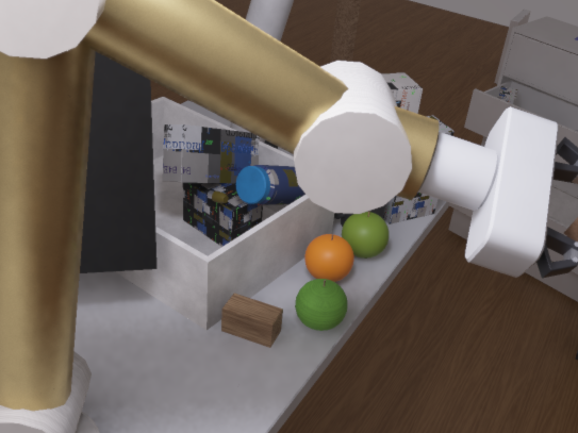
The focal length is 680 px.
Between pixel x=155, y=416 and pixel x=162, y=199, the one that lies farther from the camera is pixel x=162, y=199.
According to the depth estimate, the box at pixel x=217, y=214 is 1079 mm from the camera.
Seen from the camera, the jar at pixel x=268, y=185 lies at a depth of 1012 mm.
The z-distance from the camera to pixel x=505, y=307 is 2420 mm.
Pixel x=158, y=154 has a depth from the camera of 1318 mm.
